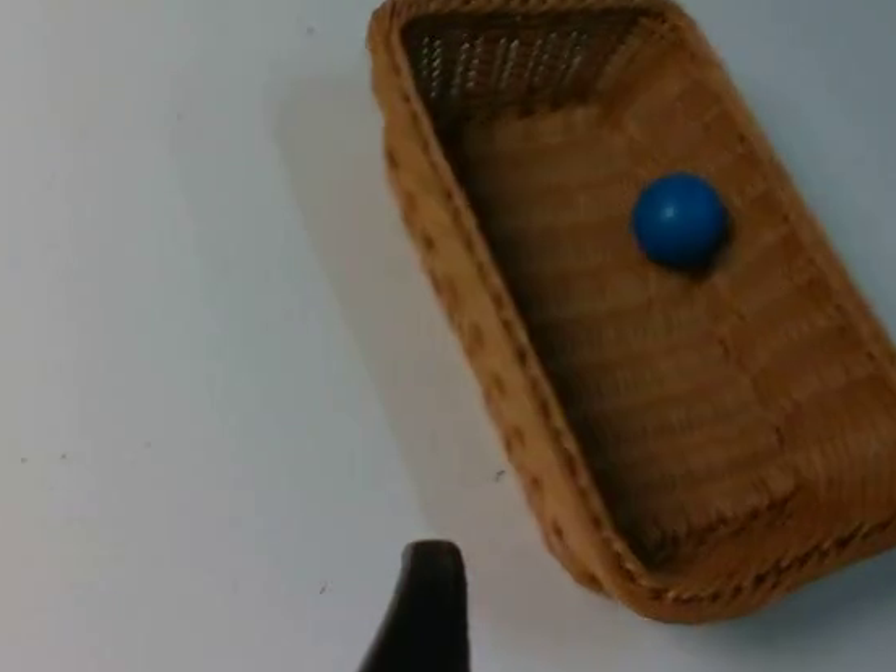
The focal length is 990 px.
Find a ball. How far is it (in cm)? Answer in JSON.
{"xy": [679, 219], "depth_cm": 49.1}
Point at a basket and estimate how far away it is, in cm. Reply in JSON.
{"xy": [516, 390], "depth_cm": 40.5}
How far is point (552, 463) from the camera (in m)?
0.389
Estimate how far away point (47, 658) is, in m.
0.340
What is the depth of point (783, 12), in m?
0.684
